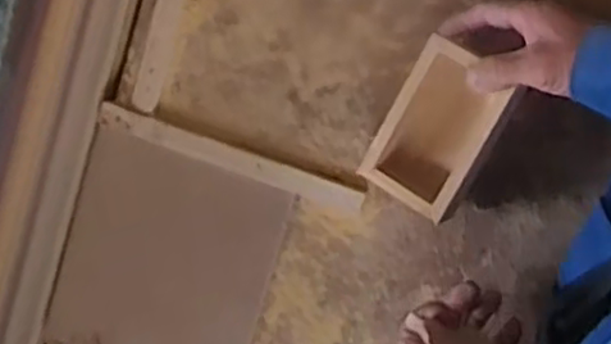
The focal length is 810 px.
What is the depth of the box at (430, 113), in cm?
64.3
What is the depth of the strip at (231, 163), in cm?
71.0
